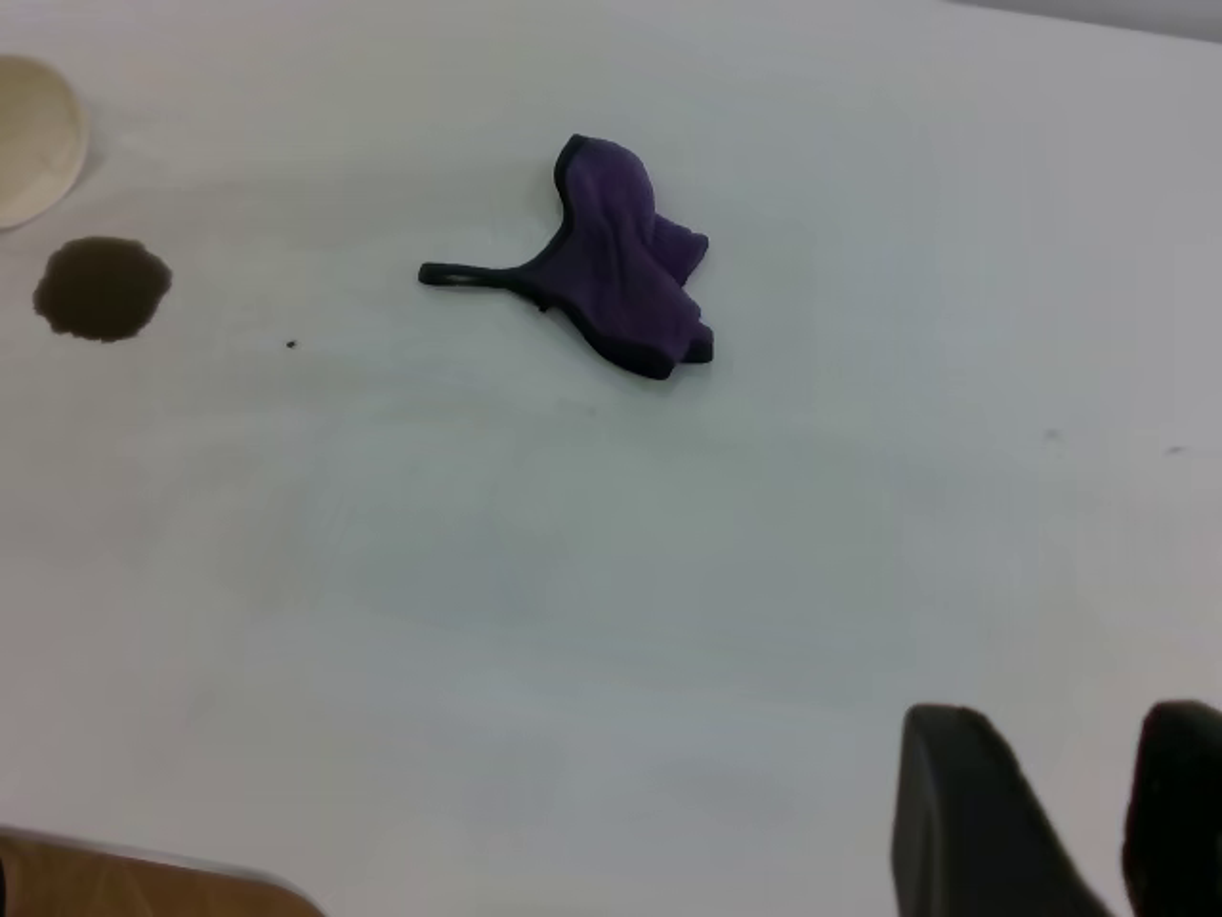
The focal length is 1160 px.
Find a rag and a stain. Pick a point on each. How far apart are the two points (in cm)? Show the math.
Rag: pixel (627, 281), depth ≈ 58.5 cm
Stain: pixel (102, 285), depth ≈ 58.8 cm
Gap across the image ≈ 26.3 cm
Depth gap = 58.8 - 58.5 = 0.3 cm
Straight-line distance = √(gap across the image² + depth gap²) = √(26.3² + 0.3²) = 26.3 cm
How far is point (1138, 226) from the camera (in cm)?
64.1
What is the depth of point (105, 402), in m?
0.553
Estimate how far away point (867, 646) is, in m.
0.506
